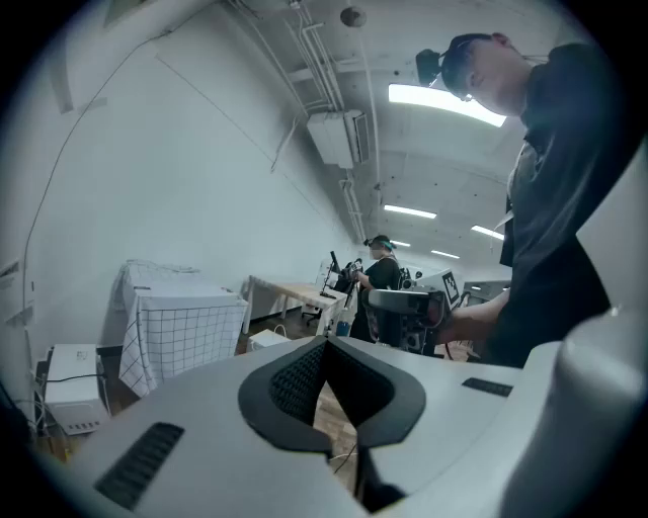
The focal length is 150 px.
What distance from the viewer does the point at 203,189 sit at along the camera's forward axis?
1.056 m

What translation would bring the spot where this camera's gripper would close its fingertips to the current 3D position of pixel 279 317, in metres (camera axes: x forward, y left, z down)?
(2.558, 0.884, 0.997)

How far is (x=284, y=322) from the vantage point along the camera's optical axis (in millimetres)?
2532

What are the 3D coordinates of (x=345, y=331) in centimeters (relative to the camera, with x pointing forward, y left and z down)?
(236.1, -29.7, 116.0)

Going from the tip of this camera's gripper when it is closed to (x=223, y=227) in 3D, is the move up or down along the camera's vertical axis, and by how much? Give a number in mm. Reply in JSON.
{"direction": "up", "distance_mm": 389}

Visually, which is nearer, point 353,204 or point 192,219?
point 192,219

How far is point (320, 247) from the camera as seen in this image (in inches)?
151.39

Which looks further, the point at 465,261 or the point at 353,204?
the point at 465,261

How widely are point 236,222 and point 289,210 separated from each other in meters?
0.981

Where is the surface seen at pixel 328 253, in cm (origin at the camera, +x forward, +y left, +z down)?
(450.6, -3.1, -20.4)

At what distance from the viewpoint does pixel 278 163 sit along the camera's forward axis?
182.2cm

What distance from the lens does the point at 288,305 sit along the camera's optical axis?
296.5cm

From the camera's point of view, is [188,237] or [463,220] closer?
[188,237]

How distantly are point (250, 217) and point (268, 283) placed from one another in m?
0.814

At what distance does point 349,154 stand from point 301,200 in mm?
1139

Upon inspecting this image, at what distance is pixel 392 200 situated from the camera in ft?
15.556

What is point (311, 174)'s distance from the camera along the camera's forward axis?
2.642 meters

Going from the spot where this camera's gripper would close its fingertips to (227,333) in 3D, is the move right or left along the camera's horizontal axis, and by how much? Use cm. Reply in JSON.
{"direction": "left", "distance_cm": 72.1}

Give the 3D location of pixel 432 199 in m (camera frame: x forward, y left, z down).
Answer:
(3.903, -3.151, -1.819)

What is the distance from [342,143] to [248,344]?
289.7cm

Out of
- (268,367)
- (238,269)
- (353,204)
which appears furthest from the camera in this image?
(353,204)

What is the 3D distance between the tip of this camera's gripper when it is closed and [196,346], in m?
1.112

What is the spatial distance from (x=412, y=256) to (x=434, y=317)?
7.498 meters

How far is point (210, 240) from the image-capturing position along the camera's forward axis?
1.246 meters

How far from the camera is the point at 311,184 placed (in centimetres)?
273.2

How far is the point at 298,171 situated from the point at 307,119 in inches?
37.48

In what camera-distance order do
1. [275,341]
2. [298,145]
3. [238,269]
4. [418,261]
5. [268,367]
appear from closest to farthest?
1. [268,367]
2. [275,341]
3. [238,269]
4. [298,145]
5. [418,261]
